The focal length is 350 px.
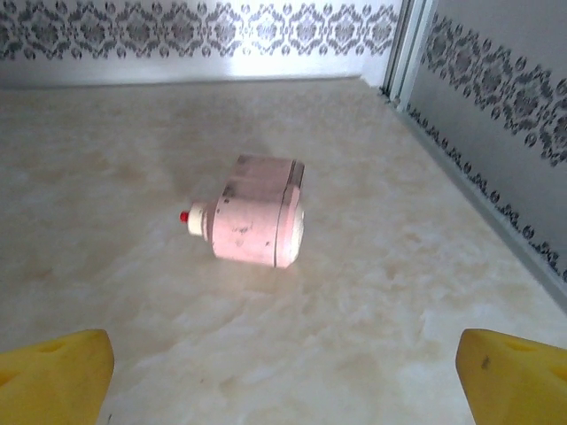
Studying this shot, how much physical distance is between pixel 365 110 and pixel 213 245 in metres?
0.334

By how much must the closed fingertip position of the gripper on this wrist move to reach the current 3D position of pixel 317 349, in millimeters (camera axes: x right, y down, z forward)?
(22, 52, 136)

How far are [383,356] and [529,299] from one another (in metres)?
0.133

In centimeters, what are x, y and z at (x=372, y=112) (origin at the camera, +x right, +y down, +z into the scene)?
(12.3, -14.4, 48.3)

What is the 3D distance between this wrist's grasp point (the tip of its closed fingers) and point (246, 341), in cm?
14.8

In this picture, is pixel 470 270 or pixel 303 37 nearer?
pixel 470 270

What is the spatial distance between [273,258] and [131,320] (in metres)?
0.106

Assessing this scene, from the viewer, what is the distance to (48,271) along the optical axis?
0.866 feet

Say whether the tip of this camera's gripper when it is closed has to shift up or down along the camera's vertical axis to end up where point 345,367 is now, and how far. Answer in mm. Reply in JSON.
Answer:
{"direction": "down", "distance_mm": 61}

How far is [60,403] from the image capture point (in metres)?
0.073

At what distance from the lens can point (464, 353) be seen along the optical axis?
9.1 centimetres

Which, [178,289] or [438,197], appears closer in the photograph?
[178,289]

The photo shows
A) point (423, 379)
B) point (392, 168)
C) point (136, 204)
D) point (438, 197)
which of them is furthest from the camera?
point (392, 168)

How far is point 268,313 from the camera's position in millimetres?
247

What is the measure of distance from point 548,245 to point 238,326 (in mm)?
321

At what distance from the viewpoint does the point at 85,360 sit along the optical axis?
0.269ft

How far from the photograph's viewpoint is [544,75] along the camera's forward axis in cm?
34.0

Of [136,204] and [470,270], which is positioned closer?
[470,270]

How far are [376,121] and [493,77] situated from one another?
5.53 inches

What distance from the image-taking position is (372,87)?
1.931 ft

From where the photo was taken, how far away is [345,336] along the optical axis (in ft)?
0.778

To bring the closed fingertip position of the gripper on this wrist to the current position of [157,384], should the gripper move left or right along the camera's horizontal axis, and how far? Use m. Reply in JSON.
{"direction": "left", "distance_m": 0.077}

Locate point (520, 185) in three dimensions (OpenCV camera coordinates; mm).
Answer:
(259, -34, 377)

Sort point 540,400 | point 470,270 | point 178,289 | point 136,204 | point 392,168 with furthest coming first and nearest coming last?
point 392,168, point 136,204, point 470,270, point 178,289, point 540,400

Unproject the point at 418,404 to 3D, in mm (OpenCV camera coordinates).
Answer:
(81, 113, 207)

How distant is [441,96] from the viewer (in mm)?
498

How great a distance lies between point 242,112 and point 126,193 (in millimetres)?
199
